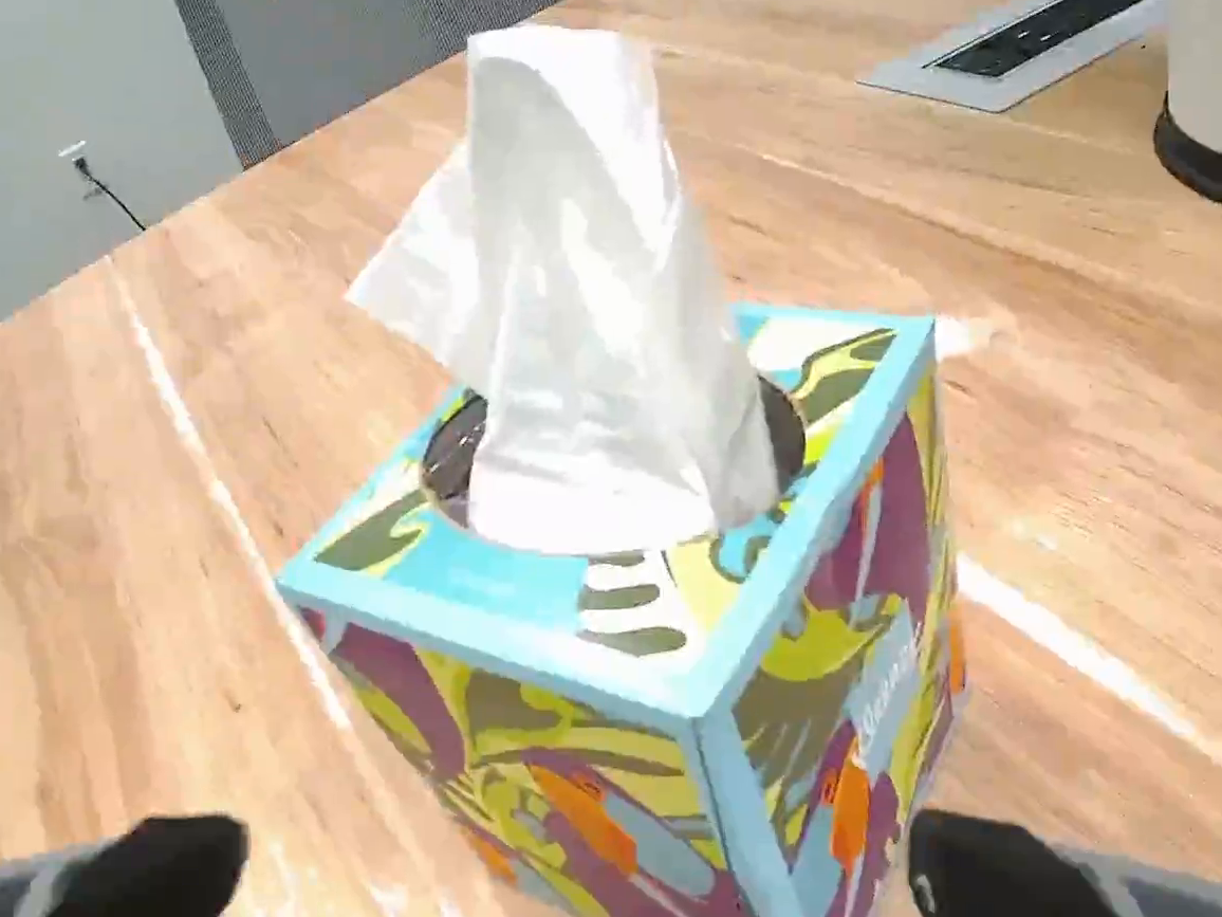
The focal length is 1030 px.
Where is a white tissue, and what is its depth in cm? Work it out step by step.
Position in the image: (554, 275)
Opposite edges: (468, 76), (623, 550)
Size in the image = √((623 - 468)² + (550 - 76)²) = 499 px
Actual size ≈ 8.8 cm
Distance from the camera = focal length × actual size / size in the image = 1030 × 8.8 / 499 = 18.2 cm
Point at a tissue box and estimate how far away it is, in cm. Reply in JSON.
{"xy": [686, 741], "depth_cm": 17.0}
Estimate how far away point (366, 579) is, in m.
0.213
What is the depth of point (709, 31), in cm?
80.1
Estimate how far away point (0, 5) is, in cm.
212.0
